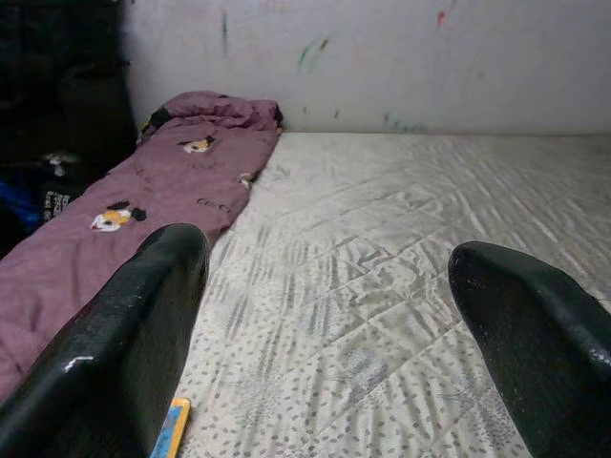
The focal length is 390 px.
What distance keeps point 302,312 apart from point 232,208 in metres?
0.378

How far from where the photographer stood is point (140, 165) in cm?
112.2

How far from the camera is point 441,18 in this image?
1.257 metres

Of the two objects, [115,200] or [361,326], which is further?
[115,200]

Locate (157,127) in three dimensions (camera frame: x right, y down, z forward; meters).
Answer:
(-0.546, -0.367, 1.413)

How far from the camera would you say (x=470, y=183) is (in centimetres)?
106.0

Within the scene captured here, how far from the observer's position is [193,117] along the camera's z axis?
4.584ft

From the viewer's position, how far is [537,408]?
0.070 metres

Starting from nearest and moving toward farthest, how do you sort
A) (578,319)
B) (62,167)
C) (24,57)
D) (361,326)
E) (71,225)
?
(578,319)
(361,326)
(71,225)
(24,57)
(62,167)

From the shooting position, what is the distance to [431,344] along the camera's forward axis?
0.573 meters

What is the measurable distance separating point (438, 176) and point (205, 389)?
0.855 m

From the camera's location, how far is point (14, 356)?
483mm

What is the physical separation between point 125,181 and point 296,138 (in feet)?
1.986

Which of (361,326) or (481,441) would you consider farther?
(361,326)

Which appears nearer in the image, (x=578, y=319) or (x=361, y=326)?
(x=578, y=319)

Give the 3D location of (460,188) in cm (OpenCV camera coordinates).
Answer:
(41.2, -10.5, 103.0)

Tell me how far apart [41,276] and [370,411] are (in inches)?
24.06

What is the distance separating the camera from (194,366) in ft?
1.805

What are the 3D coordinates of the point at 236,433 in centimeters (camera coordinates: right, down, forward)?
(-8.5, 24.9, 46.6)

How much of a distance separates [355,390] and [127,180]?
2.736 feet

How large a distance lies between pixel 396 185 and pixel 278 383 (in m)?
0.682

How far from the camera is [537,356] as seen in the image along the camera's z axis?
0.226 feet

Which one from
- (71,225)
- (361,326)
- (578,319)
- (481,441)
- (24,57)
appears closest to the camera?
(578,319)
